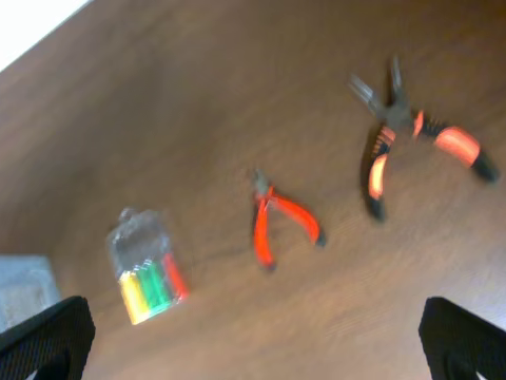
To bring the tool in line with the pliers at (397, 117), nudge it right.
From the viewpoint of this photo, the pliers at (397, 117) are 34.5 centimetres away.
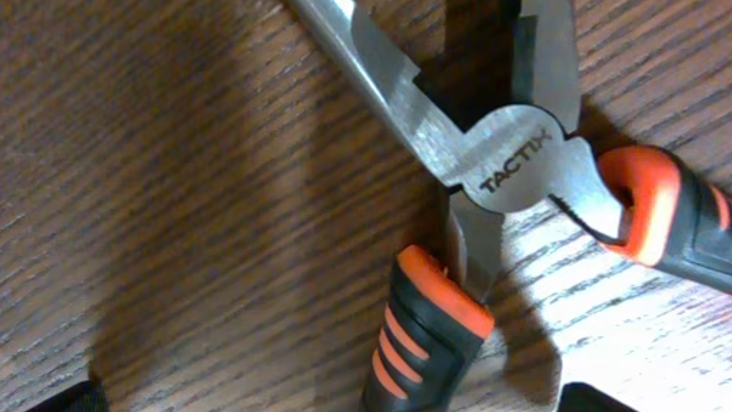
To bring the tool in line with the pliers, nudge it right.
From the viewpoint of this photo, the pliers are 6.8 centimetres away.
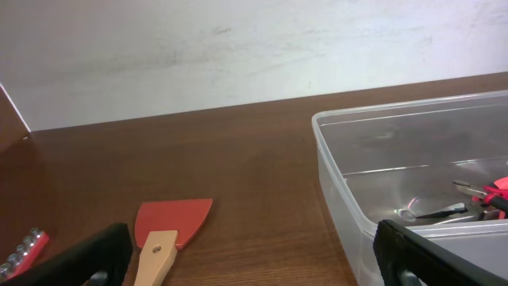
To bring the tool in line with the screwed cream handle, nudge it left.
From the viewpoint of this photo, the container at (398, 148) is 34.6 centimetres away.
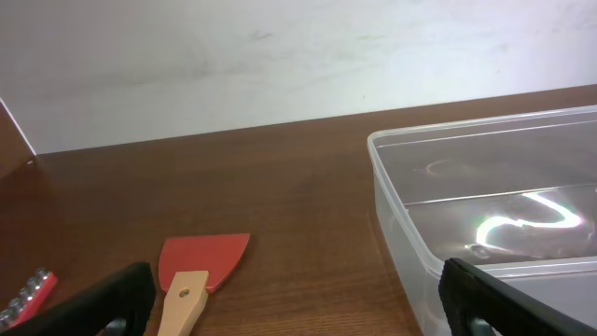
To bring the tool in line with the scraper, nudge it left.
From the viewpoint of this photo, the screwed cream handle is 27.3 centimetres away.
